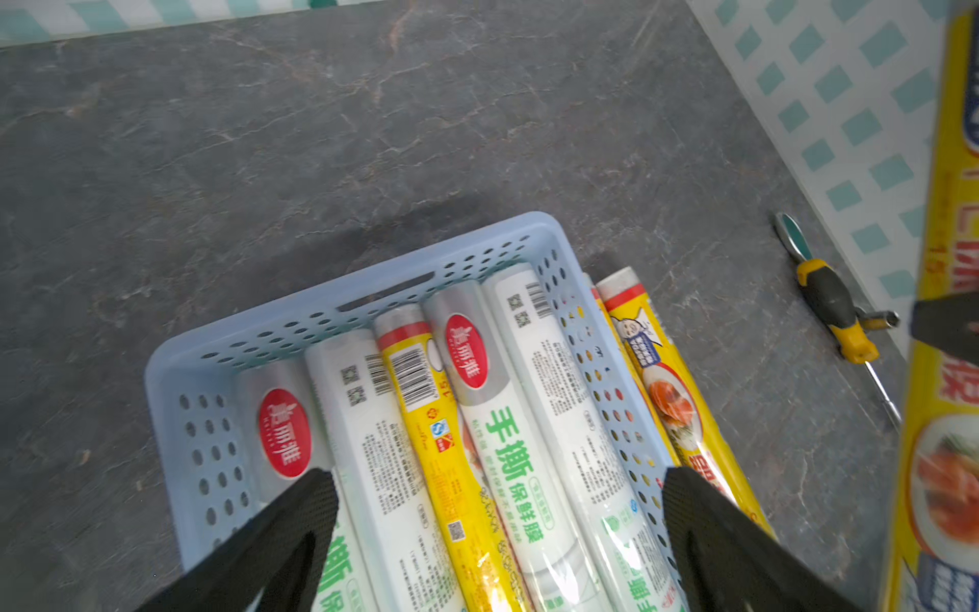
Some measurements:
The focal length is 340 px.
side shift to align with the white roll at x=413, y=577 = 0.047 metres left.
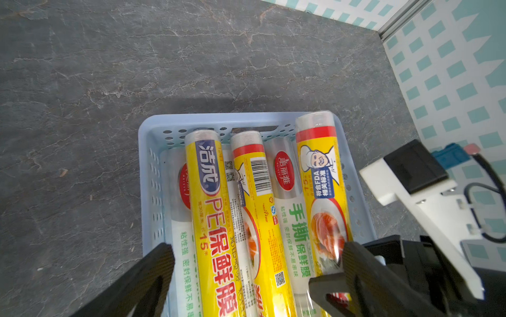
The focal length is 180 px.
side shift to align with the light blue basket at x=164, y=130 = 0.091 metres left.
